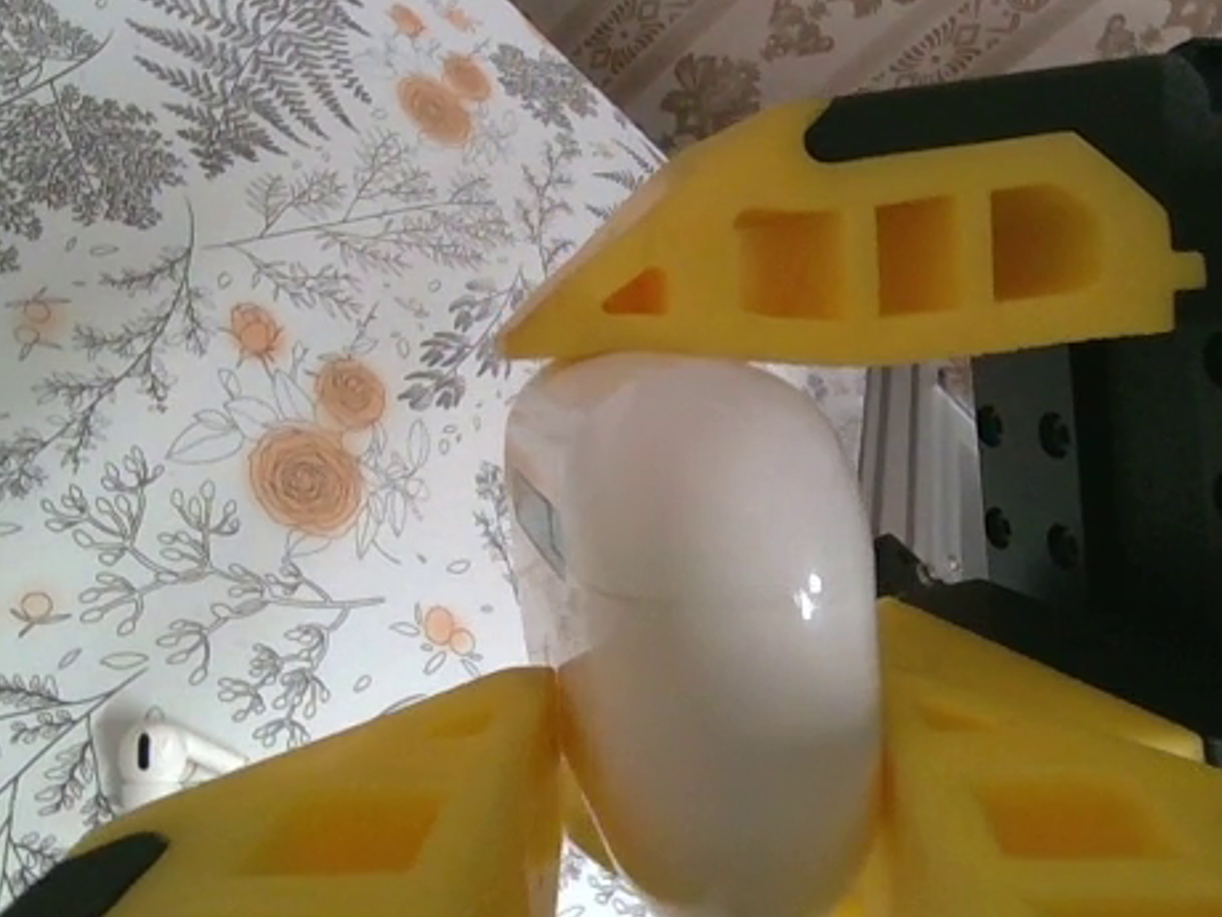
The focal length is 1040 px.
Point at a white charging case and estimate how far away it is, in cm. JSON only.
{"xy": [692, 679], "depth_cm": 6.9}
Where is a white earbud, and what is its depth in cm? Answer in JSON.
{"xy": [147, 758], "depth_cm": 25.1}
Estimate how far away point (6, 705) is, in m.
0.247
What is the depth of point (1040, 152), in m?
0.095
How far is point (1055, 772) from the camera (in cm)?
6.7
